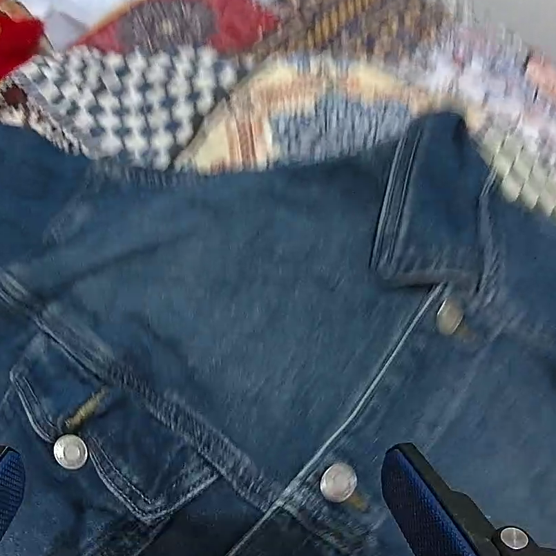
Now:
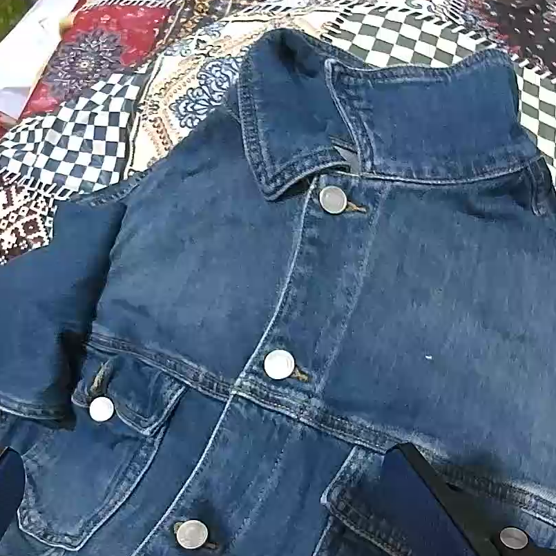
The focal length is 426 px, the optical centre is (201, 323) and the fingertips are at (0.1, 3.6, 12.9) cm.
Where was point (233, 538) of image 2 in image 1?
out of view
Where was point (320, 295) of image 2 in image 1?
[402, 416]
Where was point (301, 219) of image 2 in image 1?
[411, 322]
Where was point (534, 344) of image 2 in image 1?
out of view
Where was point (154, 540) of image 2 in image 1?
out of view
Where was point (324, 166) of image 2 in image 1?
[456, 276]
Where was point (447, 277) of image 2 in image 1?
[521, 441]
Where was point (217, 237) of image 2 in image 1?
[298, 296]
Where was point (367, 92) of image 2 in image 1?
[511, 219]
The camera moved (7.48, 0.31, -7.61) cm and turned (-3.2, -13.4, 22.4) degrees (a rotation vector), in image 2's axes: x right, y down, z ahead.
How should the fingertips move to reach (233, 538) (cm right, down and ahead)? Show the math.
Same point in image 1: out of view, so can't triangulate
Depth by eye ≈ 19.4 cm
Right of the camera ≈ 1.6 cm
Down from the camera ≈ 10.8 cm
Offset = (right, down, depth) - fingertips = (1.6, 10.8, 19.4) - (0.1, 3.6, 12.9) = (1.5, 7.2, 6.5) cm
Is that point where the fingertips would close? no
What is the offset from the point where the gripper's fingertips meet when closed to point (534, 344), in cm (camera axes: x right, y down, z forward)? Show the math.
Same point in image 1: out of view, so can't triangulate
Depth by eye ≈ 17.2 cm
Right of the camera ≈ 17.4 cm
Down from the camera ≈ 1.1 cm
Offset = (right, down, depth) - fingertips = (17.4, 1.1, 17.2) - (0.1, 3.6, 12.9) = (17.3, -2.5, 4.3) cm
Is that point where the fingertips would close? no
